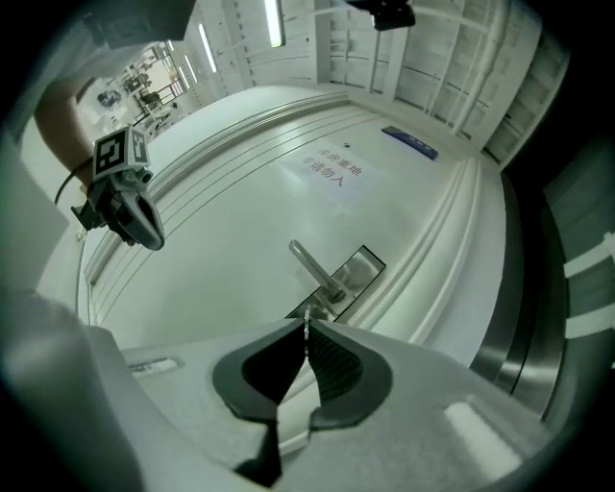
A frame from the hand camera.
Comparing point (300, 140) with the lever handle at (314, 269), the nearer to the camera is the lever handle at (314, 269).
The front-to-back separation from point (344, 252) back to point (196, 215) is 8.0 centimeters.
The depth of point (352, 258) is 31.3 centimeters.
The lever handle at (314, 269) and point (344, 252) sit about 11.2 centimeters from each other.
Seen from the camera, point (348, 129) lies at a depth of 57.5 centimeters.
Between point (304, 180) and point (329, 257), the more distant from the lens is point (304, 180).
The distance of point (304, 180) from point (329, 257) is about 25.9 centimeters.
